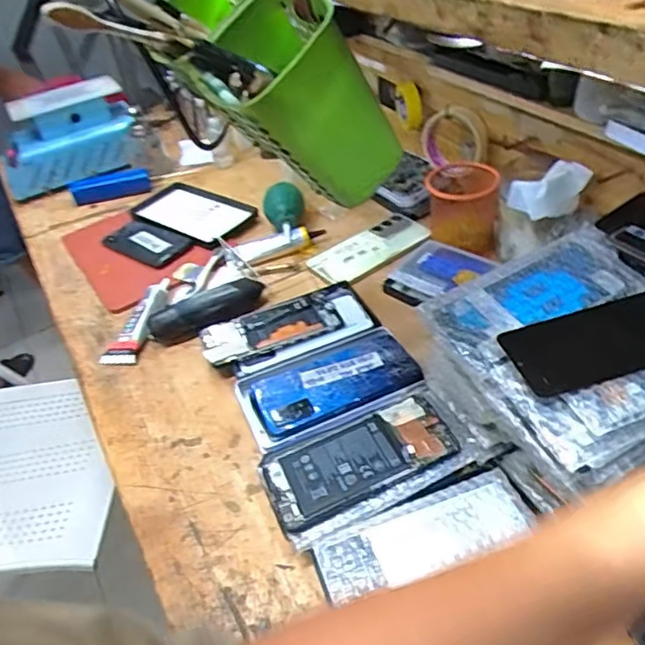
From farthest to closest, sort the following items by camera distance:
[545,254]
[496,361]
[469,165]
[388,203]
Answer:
[388,203]
[469,165]
[545,254]
[496,361]

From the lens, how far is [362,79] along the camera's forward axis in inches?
13.56

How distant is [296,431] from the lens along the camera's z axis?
22.04 inches

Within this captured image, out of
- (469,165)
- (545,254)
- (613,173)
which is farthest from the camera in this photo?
(469,165)

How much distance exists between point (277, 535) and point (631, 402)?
0.289 m

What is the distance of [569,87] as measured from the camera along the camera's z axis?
55.7 centimetres

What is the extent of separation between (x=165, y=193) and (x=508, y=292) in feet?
1.970

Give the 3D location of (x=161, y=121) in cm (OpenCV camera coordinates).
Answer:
(-27.4, -34.2, 102.2)

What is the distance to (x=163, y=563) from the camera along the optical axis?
0.487 metres

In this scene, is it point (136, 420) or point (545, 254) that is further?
point (136, 420)

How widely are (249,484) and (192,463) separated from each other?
6.1 cm

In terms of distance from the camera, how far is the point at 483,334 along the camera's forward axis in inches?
18.29

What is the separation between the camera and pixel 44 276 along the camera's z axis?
810 mm

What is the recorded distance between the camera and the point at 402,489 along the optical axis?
489mm

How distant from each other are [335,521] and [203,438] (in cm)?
16.8

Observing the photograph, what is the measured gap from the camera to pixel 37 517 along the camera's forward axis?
2.783ft

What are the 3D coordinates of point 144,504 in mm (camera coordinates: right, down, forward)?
(-157, 160, 530)

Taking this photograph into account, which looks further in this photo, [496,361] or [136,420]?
[136,420]

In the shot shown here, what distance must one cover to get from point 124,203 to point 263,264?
0.929ft

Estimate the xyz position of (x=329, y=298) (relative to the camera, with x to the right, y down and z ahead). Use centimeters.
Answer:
(0.8, -2.7, 69.6)

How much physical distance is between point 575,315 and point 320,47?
0.269 m

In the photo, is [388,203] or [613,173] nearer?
[613,173]

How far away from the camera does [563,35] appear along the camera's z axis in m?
0.211
